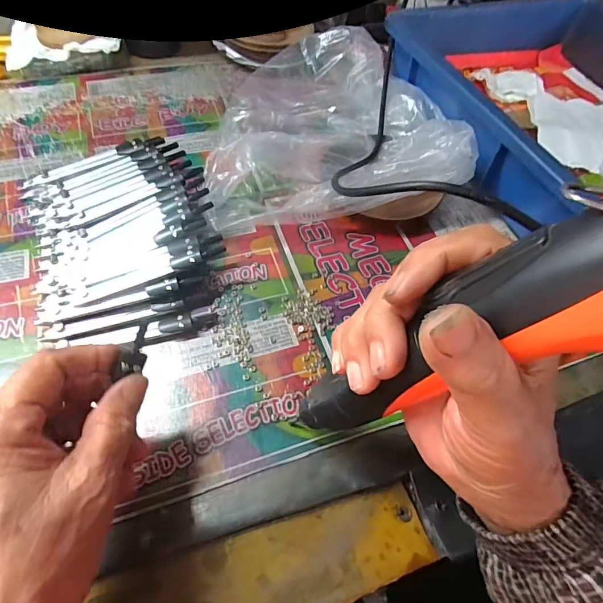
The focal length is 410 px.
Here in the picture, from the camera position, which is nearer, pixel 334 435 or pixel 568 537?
pixel 568 537

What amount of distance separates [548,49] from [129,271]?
607mm

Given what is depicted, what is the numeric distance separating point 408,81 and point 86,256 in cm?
35.8

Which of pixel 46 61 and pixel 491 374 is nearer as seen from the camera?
pixel 491 374

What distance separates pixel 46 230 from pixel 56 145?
0.387 ft

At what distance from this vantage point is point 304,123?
427 mm

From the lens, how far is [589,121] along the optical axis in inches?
17.70

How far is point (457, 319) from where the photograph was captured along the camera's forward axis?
4.47 inches

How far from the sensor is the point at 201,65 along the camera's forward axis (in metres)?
0.491

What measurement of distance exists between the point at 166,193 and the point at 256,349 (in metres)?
0.148

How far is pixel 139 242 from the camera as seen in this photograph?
311 millimetres

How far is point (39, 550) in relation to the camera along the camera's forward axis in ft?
0.485

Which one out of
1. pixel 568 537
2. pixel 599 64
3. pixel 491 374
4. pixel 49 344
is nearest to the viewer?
pixel 491 374

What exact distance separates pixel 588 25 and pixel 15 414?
68.8cm

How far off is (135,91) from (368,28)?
264mm

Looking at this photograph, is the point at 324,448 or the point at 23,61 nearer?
the point at 324,448

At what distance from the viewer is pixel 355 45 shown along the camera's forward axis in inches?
18.05

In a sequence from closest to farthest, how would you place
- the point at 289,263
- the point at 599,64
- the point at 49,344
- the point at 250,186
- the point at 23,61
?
the point at 49,344 → the point at 289,263 → the point at 250,186 → the point at 23,61 → the point at 599,64

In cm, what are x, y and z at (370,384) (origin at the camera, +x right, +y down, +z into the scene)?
(2.8, 3.4, 16.8)

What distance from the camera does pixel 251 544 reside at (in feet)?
0.759

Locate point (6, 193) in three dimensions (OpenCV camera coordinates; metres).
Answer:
(-0.256, -0.093, 0.358)

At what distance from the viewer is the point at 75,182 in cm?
34.4

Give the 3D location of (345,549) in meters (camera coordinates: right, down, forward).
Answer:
(0.025, 0.140, 0.233)
